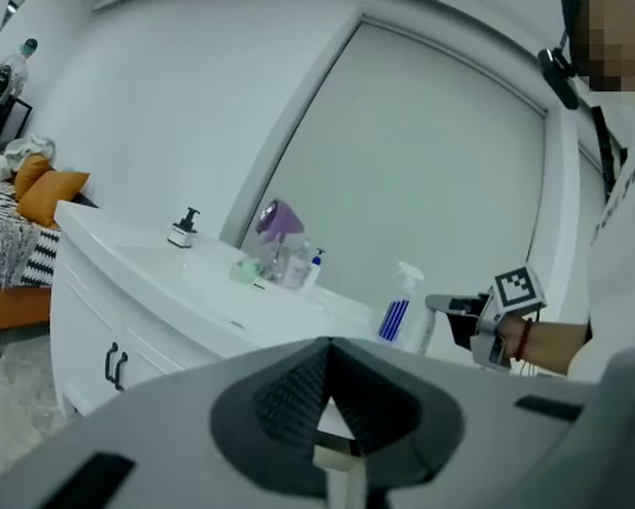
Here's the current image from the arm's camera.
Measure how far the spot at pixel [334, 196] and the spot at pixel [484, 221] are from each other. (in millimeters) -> 833
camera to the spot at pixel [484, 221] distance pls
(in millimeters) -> 929
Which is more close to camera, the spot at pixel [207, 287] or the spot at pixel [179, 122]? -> spot at pixel [207, 287]
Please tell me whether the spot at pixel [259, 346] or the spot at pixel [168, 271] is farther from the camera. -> spot at pixel [168, 271]
